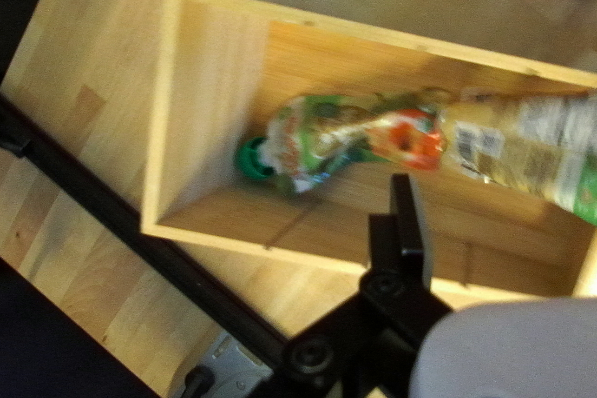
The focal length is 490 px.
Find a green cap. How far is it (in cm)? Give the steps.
Position in the image: (250, 166)
Endpoints: (248, 140), (258, 180)
Apparent size = √((258 - 248)² + (180 - 140)²) = 41 px
True size ≈ 3.1 cm
Depth = focal length × true size / apparent size = 490 × 3.1 / 41 = 37.0 cm
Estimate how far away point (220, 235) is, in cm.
29.6
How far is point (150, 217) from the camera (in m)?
0.288
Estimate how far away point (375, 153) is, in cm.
33.4
